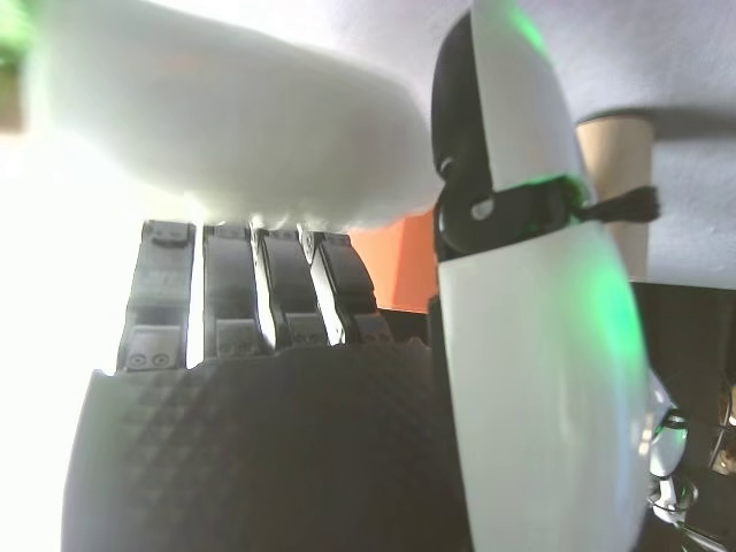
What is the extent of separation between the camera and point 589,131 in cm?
15.1
